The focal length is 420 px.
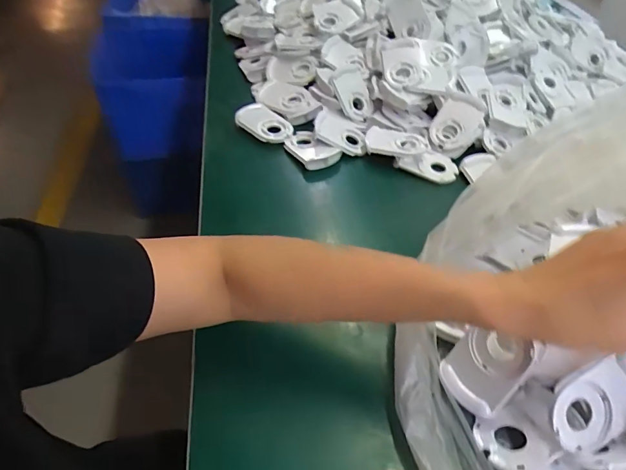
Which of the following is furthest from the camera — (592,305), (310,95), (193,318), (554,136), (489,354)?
(310,95)

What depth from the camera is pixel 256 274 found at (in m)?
0.303

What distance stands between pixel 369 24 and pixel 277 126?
0.858 feet

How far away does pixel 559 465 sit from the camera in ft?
1.051

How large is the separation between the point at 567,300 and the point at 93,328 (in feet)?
0.985

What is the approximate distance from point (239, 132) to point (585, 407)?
0.502 m

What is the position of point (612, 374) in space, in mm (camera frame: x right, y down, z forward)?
(227, 105, 315)

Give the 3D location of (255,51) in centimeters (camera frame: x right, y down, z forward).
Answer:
(-10.0, -31.6, 71.8)

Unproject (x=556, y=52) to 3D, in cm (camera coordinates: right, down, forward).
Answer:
(42.8, -32.1, 73.2)

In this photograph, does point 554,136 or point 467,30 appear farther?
point 467,30

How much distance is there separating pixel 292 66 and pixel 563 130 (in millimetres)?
423

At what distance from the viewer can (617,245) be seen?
25.4cm

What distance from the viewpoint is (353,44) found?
67.5cm

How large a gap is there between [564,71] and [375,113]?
369 millimetres

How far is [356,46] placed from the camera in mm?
675

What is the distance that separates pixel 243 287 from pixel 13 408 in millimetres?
147

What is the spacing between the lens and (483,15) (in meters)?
0.756

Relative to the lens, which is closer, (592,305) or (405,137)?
(592,305)

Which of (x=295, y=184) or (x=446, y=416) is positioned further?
(x=295, y=184)

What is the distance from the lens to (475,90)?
2.068 feet

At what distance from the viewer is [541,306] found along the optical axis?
26.7 cm

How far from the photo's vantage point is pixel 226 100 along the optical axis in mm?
625

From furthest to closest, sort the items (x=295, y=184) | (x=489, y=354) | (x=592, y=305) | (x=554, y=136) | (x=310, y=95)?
(x=310, y=95), (x=295, y=184), (x=554, y=136), (x=489, y=354), (x=592, y=305)
